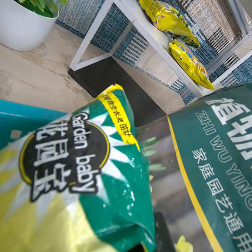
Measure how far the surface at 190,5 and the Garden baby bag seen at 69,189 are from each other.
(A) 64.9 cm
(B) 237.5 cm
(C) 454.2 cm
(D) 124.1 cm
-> (A) 64.9 cm
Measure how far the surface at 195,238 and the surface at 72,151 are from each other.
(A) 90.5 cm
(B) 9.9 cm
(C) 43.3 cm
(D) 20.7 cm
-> (B) 9.9 cm
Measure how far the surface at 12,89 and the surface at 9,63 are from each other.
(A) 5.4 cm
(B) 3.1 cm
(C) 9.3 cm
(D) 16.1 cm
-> (A) 5.4 cm
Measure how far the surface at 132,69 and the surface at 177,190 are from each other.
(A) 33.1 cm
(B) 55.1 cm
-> (B) 55.1 cm
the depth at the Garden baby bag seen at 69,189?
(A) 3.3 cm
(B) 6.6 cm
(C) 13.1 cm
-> (B) 6.6 cm
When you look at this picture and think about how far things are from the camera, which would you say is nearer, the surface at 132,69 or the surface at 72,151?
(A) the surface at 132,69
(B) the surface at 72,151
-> (B) the surface at 72,151
